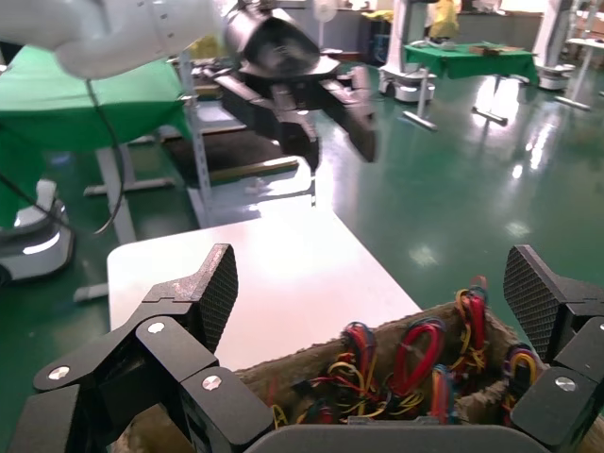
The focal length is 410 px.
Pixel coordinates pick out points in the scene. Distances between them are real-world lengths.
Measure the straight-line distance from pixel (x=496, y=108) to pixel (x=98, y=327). Best guess: 12.2 feet.
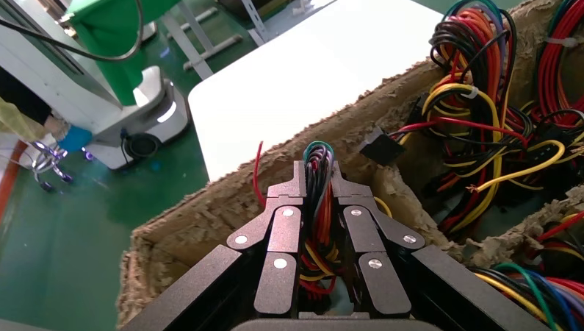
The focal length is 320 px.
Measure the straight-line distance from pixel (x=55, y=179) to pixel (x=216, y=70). Best guess: 5.0 feet.
